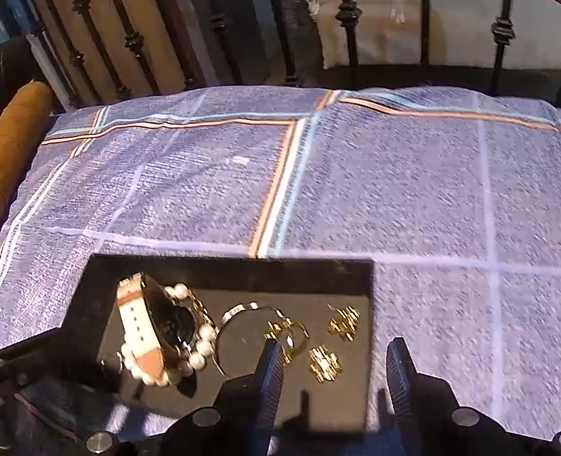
Input: Of the surface at column 389, row 110 and the surface at column 109, row 337, which lies nearer to the camera? Return JSON.
Output: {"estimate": "surface at column 109, row 337"}
Input: What depth does the camera see the surface at column 495, row 146 at? Measure in inches. Return JSON.
Output: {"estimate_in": 10.3}
Input: Find the distance between the surface at column 513, row 264 and the camera. Measure in inches. Return JSON.
Output: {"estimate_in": 7.9}
Input: How much distance lies between the surface at column 512, row 278 and the surface at column 109, row 337, point to point? Measure in inches. Return JSON.
Output: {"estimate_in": 11.1}
Input: Along the viewing direction, how far away is the surface at column 214, row 62? Measure in inches. Return JSON.
Output: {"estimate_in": 33.3}
Input: the surface at column 512, row 278 or the surface at column 455, row 143 nearer to camera
Return JSON.
Output: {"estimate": "surface at column 512, row 278"}
Input: Estimate the real-world distance between the surface at column 389, row 110 and the surface at column 495, row 146. Measure in inches. Return JSON.
Output: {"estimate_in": 4.0}
